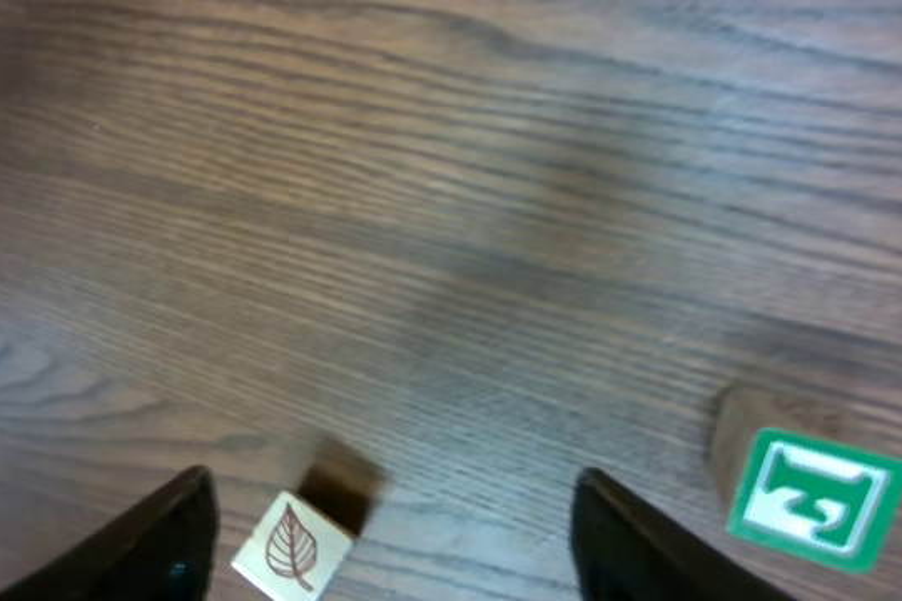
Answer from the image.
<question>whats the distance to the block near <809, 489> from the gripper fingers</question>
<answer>The straight-line distance between the gripper tips and the block near <809, 489> is 10 cm.</answer>
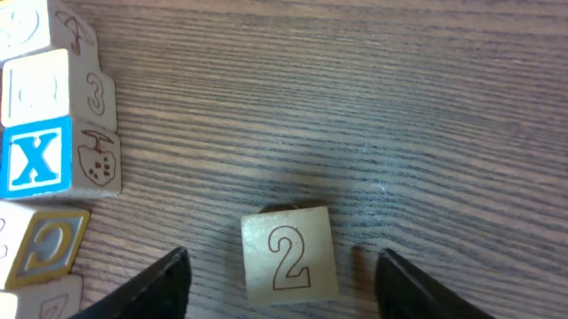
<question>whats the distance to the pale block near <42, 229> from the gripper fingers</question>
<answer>The straight-line distance between the gripper tips and the pale block near <42, 229> is 10 cm.</answer>
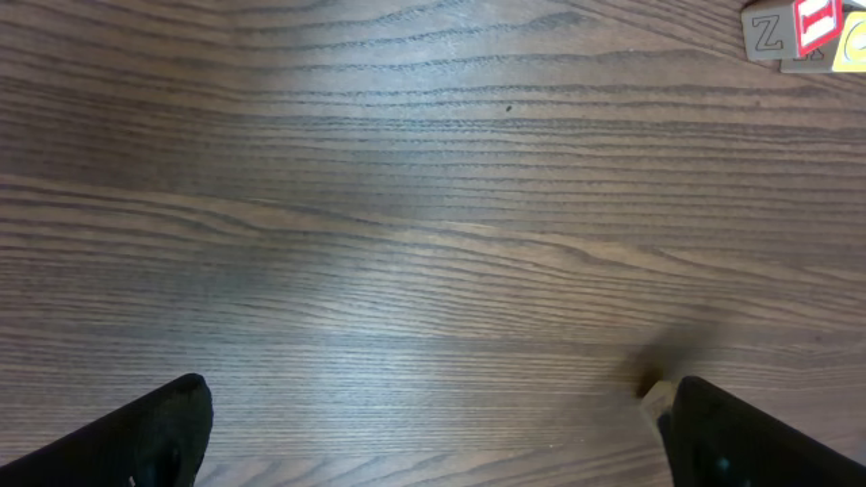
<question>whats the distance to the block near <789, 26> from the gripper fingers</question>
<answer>The straight-line distance between the gripper tips and the block near <789, 26> is 27 cm.</answer>
